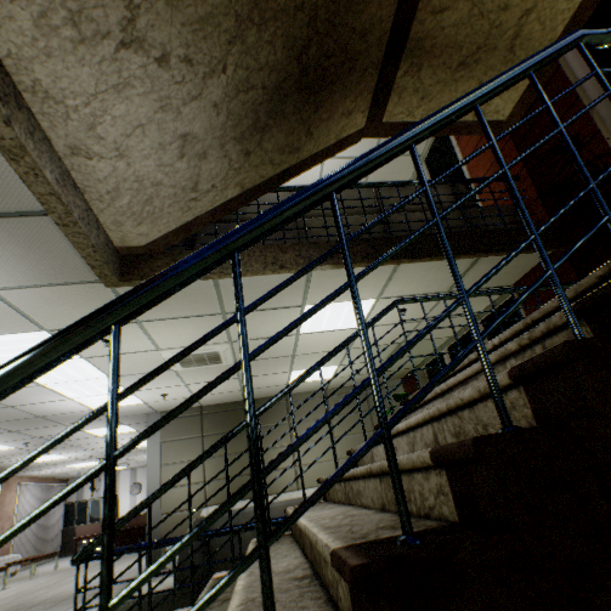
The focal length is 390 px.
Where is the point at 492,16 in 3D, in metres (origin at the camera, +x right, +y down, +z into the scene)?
(1.83, -2.81, 3.86)

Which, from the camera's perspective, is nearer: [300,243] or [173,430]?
[300,243]

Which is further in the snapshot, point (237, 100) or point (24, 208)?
point (237, 100)

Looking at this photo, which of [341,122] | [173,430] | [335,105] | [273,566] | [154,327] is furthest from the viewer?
[173,430]

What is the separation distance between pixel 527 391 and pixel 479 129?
5.07 meters

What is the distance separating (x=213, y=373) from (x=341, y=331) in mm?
2571

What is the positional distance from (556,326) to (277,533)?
1099 millimetres

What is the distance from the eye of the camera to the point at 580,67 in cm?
423

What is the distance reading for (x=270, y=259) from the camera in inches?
156

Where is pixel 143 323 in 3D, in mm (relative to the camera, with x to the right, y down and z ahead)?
(-1954, 232, 4770)

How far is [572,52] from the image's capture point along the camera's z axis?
4.33 meters

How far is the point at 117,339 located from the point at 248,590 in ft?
3.57

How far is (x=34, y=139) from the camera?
2417mm

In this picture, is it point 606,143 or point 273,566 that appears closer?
point 273,566

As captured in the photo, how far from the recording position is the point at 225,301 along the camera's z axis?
4572 millimetres

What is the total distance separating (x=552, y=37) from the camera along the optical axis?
413cm

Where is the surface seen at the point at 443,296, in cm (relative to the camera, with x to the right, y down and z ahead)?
(140, -8, 389)

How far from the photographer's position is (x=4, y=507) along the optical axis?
14.0m

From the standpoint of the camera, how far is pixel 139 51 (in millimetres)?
2460

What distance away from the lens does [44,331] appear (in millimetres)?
4581

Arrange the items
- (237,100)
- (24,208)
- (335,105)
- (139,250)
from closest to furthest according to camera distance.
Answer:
(24,208)
(237,100)
(139,250)
(335,105)

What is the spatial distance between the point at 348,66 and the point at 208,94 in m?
1.53

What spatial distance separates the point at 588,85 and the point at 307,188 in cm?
466
